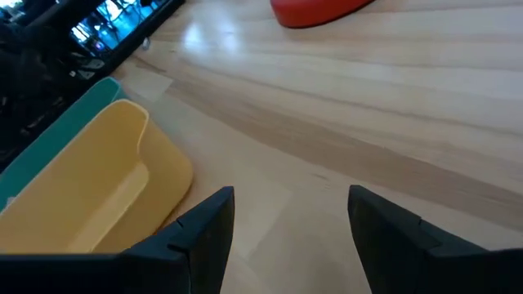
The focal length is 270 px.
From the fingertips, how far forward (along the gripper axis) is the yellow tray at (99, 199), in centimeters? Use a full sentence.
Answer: Looking down the gripper's axis, the fingertips are behind the yellow tray at (99, 199) by 11.0 cm.
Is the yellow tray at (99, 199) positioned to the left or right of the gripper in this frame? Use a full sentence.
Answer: The lateral correction needed for the yellow tray at (99, 199) is to the left.
